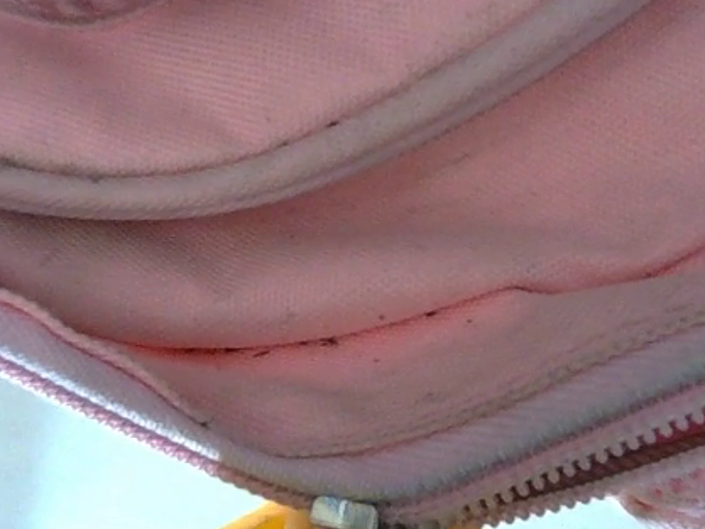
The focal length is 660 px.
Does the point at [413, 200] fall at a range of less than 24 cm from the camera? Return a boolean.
true
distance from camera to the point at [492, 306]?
10.4 cm
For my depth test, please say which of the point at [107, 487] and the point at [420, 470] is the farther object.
the point at [107, 487]
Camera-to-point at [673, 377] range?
8.5 cm
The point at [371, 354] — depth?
10.5 cm
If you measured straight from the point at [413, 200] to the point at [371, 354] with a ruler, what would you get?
2.6 cm
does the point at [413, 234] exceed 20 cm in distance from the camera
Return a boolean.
false
